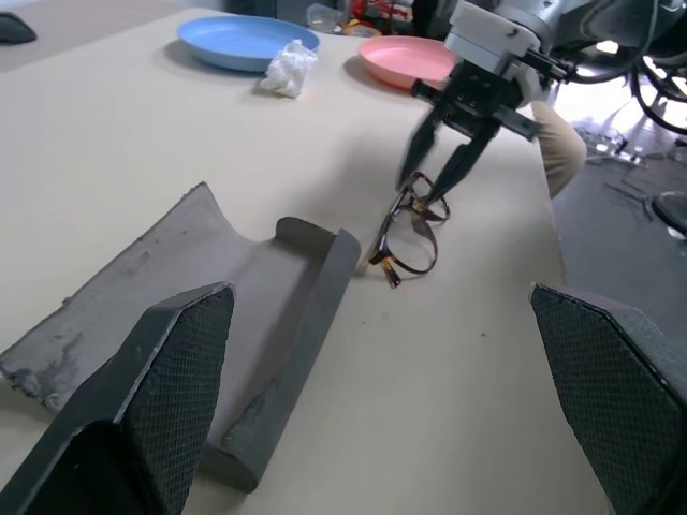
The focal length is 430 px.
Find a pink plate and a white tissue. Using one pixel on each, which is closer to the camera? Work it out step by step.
Pink plate: at (390, 56), depth ≈ 64.7 cm
White tissue: at (287, 70), depth ≈ 47.9 cm
Comparison: 47.9 < 64.7
Answer: white tissue
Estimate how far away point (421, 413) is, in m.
0.210
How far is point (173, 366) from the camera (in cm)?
7.0
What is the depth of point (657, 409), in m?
0.061
